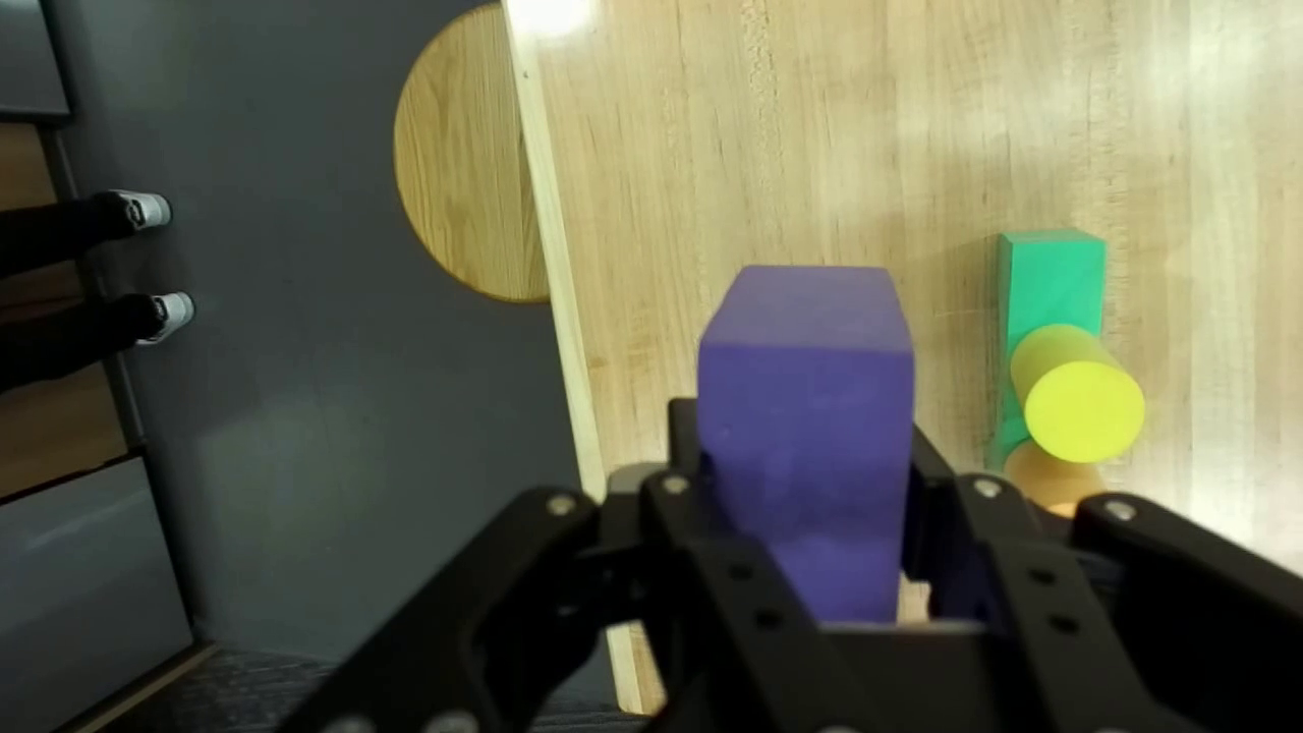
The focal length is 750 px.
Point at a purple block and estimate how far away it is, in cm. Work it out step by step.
Pixel: (807, 354)
Opposite edges: (700, 440), (909, 445)
Span in pixels = √((909 - 700)² + (445 - 440)²) = 209 px
Actual span ≈ 3.8 cm
Distance from the camera = focal length · actual span / span in pixels = 750 · 3.8 / 209 = 13.6 cm
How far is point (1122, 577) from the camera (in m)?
0.114
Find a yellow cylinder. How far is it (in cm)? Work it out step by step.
Pixel: (1079, 393)
Opposite edges: (1030, 434), (1114, 358)
Span in pixels = √((1114 - 1030)² + (434 - 358)²) = 113 px
Actual span ≈ 3.9 cm
Distance from the camera = focal length · actual span / span in pixels = 750 · 3.9 / 113 = 25.9 cm
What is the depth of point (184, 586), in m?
2.434
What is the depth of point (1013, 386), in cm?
32.3
